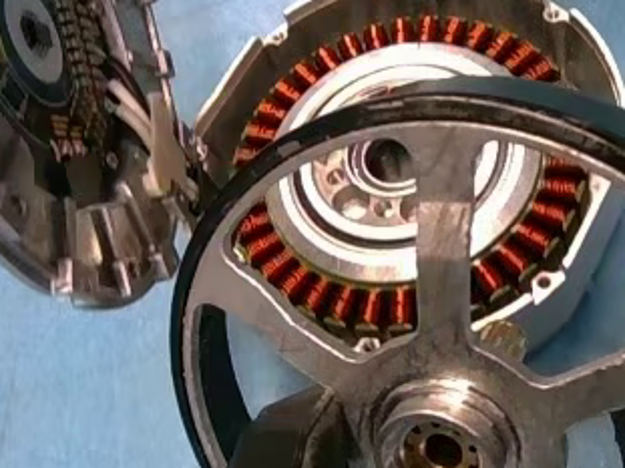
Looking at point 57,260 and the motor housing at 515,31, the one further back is the motor housing at 515,31.
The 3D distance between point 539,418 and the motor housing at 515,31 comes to 4.3 inches.
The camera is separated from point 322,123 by 3.9 inches.
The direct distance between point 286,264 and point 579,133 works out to 3.6 inches.
